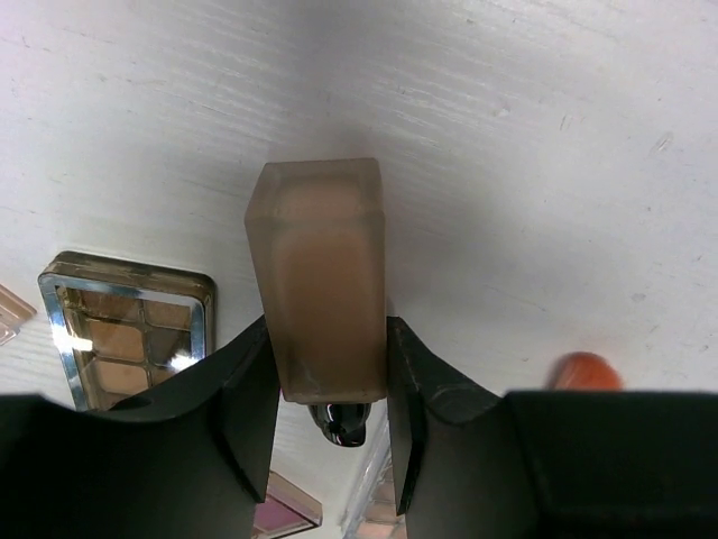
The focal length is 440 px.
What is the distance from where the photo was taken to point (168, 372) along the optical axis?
0.167m

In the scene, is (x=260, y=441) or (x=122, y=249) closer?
(x=260, y=441)

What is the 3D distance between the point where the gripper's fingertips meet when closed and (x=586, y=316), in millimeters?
87

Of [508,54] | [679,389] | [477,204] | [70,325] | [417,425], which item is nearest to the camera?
[417,425]

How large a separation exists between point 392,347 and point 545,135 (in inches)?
2.70

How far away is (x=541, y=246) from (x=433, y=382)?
0.070 metres

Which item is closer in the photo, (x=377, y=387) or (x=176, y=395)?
(x=176, y=395)

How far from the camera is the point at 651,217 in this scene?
0.420 ft

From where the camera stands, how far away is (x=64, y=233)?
13.6cm

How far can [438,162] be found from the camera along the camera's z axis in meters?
0.120

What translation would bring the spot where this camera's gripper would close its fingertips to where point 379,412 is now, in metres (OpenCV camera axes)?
(0.018, 0.042, 0.036)

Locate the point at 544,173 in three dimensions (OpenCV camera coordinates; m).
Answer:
(0.054, -0.028, 0.121)

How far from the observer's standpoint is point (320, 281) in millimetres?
109

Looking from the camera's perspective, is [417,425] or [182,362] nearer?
[417,425]

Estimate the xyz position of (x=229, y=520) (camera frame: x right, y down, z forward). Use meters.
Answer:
(-0.023, 0.047, 0.083)

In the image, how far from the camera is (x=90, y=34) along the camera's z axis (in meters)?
0.103

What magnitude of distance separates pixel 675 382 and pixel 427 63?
0.516 feet

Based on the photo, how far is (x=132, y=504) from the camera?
2.06 inches

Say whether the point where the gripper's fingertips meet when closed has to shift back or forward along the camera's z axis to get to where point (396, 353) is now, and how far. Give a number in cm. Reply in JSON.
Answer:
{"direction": "back", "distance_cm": 4.0}

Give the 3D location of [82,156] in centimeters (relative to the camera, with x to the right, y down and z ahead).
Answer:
(-7.5, -3.3, 12.1)

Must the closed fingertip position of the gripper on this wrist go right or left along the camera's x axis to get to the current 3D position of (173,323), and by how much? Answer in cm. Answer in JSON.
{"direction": "left", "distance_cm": 5.6}

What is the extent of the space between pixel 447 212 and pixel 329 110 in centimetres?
4.4

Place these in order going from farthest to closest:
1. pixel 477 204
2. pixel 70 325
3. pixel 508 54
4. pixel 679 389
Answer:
pixel 679 389
pixel 70 325
pixel 477 204
pixel 508 54

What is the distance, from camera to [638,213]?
0.418ft

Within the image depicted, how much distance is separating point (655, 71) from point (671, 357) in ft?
0.356

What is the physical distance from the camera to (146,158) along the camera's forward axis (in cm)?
12.1

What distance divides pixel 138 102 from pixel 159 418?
0.285 feet
